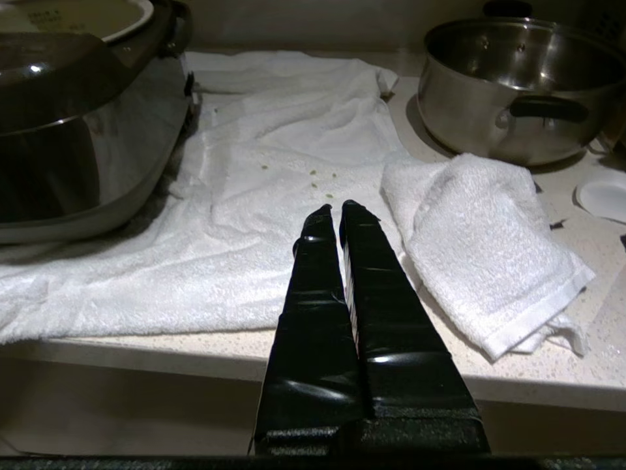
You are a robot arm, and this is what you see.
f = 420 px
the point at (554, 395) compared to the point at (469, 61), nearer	point at (554, 395)
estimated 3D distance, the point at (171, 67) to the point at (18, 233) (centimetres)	23.9
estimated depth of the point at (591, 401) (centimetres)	34.8
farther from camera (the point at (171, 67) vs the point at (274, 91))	point at (274, 91)
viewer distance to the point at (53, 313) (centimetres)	37.2
